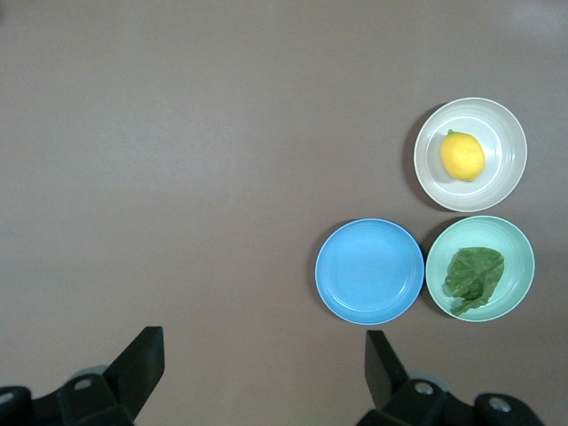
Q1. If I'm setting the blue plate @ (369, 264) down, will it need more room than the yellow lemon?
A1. Yes.

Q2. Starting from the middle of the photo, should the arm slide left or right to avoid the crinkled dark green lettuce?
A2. Left.

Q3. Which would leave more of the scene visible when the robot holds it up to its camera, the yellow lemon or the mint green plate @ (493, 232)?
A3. The yellow lemon.

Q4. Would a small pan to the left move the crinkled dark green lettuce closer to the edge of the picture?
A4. Yes.

